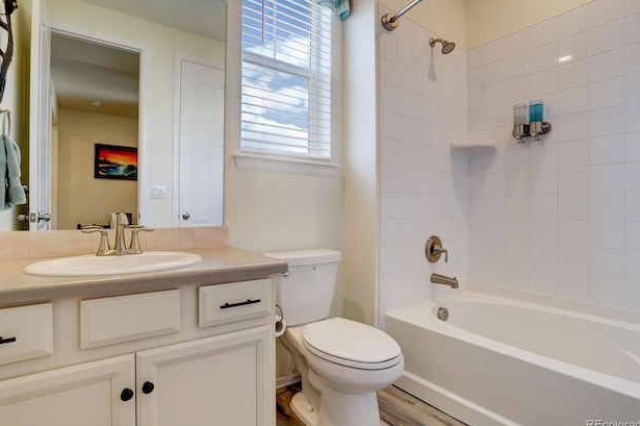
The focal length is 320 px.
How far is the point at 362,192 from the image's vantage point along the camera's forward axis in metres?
1.91

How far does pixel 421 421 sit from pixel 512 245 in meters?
1.24

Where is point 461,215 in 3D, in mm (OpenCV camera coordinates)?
(1020, 15, 2316)

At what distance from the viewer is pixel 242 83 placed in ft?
5.52

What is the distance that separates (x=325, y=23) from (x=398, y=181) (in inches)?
43.0

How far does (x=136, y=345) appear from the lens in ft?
2.88

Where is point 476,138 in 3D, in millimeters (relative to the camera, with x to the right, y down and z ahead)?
(1116, -535, 2294)

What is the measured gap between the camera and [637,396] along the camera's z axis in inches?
42.1

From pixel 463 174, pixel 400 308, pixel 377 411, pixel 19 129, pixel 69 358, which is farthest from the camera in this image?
pixel 463 174

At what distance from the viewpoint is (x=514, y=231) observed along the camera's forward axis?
6.85ft

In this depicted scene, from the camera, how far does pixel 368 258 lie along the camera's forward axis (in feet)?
6.14

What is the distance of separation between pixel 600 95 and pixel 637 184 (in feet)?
1.67

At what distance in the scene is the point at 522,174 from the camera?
80.4 inches

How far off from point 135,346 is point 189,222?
2.26 ft

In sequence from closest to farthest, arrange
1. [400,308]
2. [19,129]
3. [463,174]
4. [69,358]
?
1. [69,358]
2. [19,129]
3. [400,308]
4. [463,174]

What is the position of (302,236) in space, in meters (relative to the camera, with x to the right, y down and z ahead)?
(-0.10, 0.14, 1.89)

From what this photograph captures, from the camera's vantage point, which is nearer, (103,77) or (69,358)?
(69,358)

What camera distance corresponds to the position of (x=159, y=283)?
88 cm

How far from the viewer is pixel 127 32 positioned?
1346 mm

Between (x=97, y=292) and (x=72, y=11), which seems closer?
(x=97, y=292)

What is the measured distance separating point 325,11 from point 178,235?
161 centimetres

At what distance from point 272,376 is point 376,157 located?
1.24 metres

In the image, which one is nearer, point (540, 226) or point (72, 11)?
point (72, 11)
